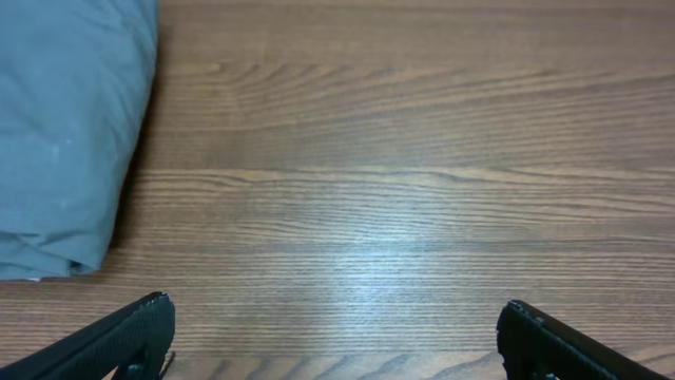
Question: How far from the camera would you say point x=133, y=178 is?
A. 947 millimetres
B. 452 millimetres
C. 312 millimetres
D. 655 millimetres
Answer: C. 312 millimetres

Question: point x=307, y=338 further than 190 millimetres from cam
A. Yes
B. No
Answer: A. Yes

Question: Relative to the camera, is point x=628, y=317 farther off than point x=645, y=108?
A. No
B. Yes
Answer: A. No

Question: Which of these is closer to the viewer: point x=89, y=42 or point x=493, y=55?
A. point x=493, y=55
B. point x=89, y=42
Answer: B. point x=89, y=42

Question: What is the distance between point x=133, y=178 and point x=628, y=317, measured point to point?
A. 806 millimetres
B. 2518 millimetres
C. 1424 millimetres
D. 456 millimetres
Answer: D. 456 millimetres

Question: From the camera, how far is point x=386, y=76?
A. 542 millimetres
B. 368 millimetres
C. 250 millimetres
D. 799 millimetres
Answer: B. 368 millimetres

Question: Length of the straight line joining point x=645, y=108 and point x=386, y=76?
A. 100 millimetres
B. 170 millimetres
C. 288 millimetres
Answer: C. 288 millimetres

